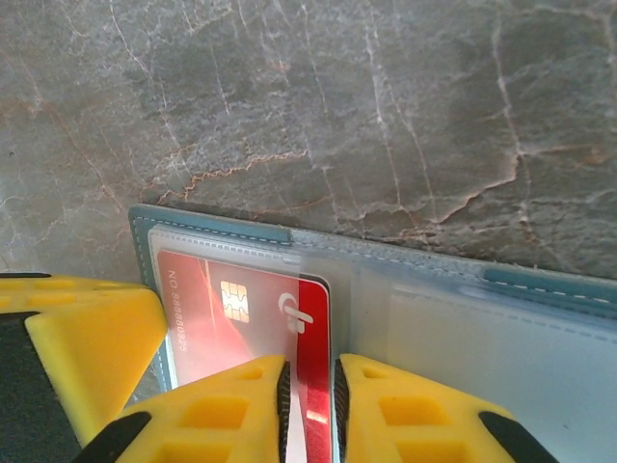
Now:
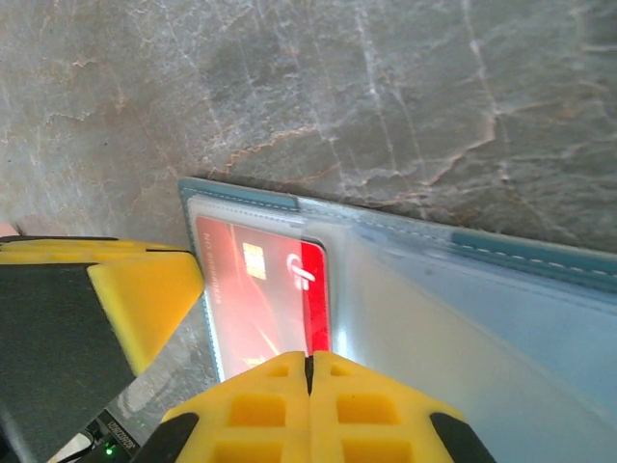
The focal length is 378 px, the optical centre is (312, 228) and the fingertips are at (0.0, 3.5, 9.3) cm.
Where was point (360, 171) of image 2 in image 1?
[357, 204]
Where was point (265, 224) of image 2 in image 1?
[251, 260]
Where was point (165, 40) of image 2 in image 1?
[107, 36]
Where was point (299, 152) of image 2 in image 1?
[282, 180]
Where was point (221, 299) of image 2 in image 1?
[187, 346]
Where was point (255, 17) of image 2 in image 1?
[235, 24]
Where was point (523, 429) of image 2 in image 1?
out of view
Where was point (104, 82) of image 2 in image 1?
[12, 78]
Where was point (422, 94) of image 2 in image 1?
[438, 127]
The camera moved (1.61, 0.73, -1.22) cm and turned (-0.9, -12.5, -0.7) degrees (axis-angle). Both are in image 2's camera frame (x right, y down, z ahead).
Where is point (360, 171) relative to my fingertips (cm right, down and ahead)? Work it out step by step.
Match in image 1: (357, 204)
Lens distortion: small
Without the rotation = (357, 204) rotated by (0.9, 12.5, 0.7) degrees = (445, 198)
Parallax in x = 445 - 360 = 85 px
Pixels from centre = 445 - 312 = 133 px
Depth = (focal length × move right - pixels from centre × move ahead) / parallax = (378 × 1.61 - 133 × (-1.22)) / 85 = (608.58 - (-162.26)) / 85 = 770.84 / 85 = 9.1 cm
Right of the camera = (x - centre x) × depth / focal length = (360 - 312) × 9.1 / 378 = 1.2 cm
Down from the camera = (y - centre y) × depth / focal length = (171 - 228) × 9.1 / 378 = -1.4 cm
From the fingertips = (right, down, depth) - fingertips = (1.2, -1.4, 9.1) - (0.0, 3.5, 9.3) = (1.2, -4.9, -0.2) cm
Would the fingertips close on that exact spot? no
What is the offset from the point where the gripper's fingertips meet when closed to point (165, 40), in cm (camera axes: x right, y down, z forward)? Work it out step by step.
Match in image 1: (107, 36)
Lens distortion: small
Without the rotation = (107, 36) rotated by (0.9, 12.5, 0.7) degrees = (205, 43)
Parallax in x = 205 - 165 = 40 px
Pixels from centre = 205 - 312 = -107 px
Depth = (focal length × move right - pixels from centre × move ahead) / parallax = (378 × 1.61 - (-107) × (-1.22)) / 40 = (608.58 - 130.54) / 40 = 478.04 / 40 = 12.0 cm
Right of the camera = (x - centre x) × depth / focal length = (165 - 312) × 12.0 / 378 = -4.7 cm
Down from the camera = (y - centre y) × depth / focal length = (40 - 228) × 12.0 / 378 = -6.0 cm
From the fingertips = (right, down, depth) - fingertips = (-4.7, -6.0, 12.0) - (0.0, 3.5, 9.3) = (-4.7, -9.5, 2.7) cm
Would the fingertips close on that exact spot? no
